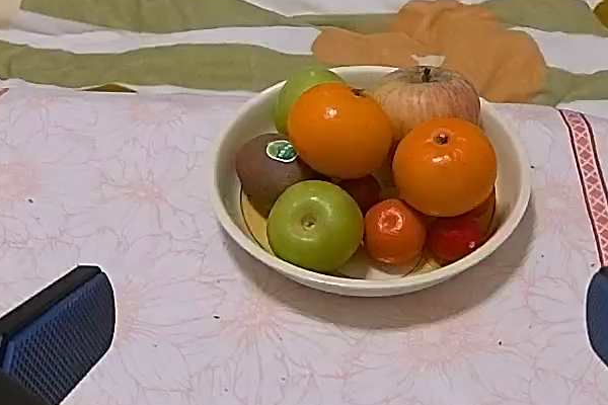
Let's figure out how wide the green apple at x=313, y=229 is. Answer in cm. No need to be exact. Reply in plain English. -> The green apple at x=313, y=229 measures 5 centimetres across.
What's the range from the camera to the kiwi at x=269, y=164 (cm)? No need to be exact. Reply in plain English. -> The camera is separated from the kiwi at x=269, y=164 by 45 centimetres.
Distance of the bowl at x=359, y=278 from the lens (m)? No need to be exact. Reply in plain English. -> Measured from the camera, the bowl at x=359, y=278 is 0.43 metres away.
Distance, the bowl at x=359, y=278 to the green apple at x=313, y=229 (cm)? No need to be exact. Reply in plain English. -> Measured point to point, the bowl at x=359, y=278 and the green apple at x=313, y=229 are 5 centimetres apart.
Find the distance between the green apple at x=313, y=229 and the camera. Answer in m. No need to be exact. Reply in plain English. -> In this image, the depth of the green apple at x=313, y=229 is roughly 0.40 metres.
